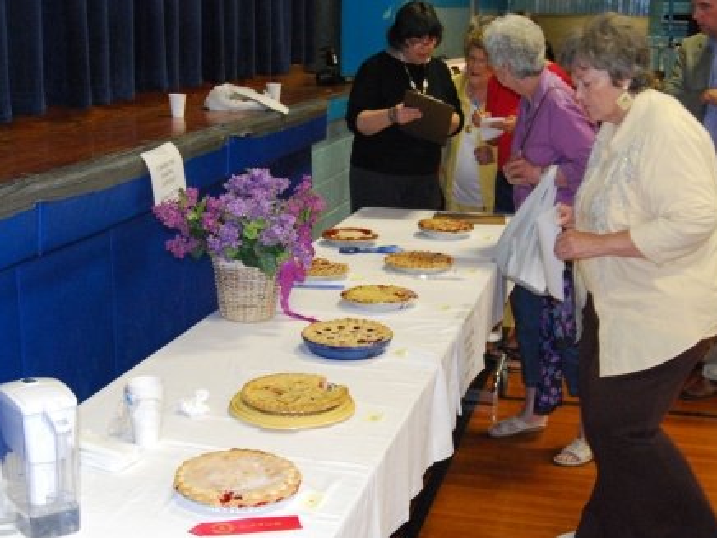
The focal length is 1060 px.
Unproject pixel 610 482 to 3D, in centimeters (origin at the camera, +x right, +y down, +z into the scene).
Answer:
(68, 57, 283)

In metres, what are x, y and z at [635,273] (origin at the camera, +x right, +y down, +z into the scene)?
(0.65, 0.01, 2.50)

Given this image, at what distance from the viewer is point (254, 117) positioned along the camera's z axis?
3.60 meters

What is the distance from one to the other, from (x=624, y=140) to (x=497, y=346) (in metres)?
2.13

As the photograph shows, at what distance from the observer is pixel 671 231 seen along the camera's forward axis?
2.36 m

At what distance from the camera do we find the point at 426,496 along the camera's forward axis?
3.33 meters

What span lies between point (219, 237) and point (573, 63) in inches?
37.3

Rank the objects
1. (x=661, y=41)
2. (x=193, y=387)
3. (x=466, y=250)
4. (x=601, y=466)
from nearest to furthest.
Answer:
(x=193, y=387), (x=601, y=466), (x=466, y=250), (x=661, y=41)

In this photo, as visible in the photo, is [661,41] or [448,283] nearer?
[448,283]

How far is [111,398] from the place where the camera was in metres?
2.10

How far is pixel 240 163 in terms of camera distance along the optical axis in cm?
347

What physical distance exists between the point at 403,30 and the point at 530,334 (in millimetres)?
1299

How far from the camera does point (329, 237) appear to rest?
138 inches

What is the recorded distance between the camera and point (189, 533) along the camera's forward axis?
1.57 m

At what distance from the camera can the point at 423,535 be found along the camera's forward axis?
3.16 m

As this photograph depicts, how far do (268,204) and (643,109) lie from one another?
89 cm

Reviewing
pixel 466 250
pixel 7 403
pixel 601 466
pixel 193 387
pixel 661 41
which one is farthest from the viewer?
pixel 661 41

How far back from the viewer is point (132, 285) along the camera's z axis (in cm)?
285

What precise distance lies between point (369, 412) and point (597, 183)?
90 centimetres

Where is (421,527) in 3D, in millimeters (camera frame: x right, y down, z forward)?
(191, 778, 3183)

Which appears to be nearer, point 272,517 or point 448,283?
point 272,517

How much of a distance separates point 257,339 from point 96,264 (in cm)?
48

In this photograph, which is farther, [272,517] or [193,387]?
[193,387]
